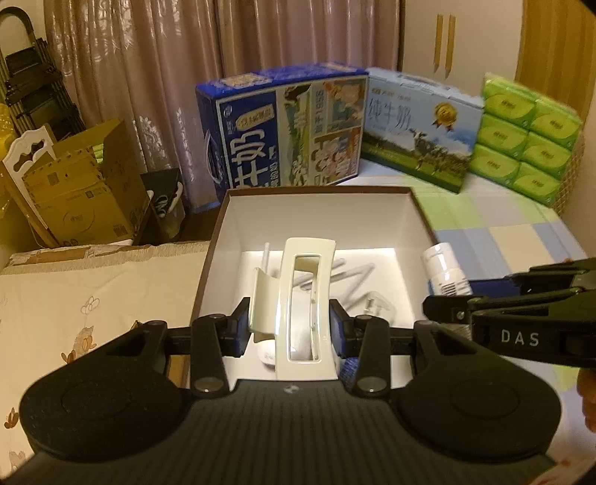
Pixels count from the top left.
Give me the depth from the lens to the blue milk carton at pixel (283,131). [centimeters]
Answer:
40.1 centimeters
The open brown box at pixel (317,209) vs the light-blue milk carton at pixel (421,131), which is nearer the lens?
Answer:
the open brown box
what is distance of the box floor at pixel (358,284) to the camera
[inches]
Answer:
14.9 inches
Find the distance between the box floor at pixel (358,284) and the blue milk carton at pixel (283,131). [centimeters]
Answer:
25.0 centimeters
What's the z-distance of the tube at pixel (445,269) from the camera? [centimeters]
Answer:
17.7 centimeters
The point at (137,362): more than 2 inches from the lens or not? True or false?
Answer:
true
